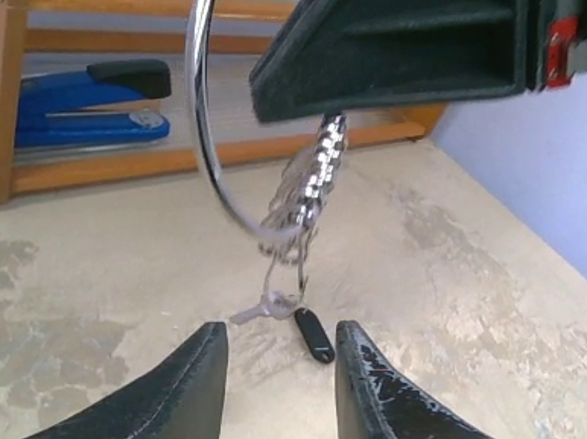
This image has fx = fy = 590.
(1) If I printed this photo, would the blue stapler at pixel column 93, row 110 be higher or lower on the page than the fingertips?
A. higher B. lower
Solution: A
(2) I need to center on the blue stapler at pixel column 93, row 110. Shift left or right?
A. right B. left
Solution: B
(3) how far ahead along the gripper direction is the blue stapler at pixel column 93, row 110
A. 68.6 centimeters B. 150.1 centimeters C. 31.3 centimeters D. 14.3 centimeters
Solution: C
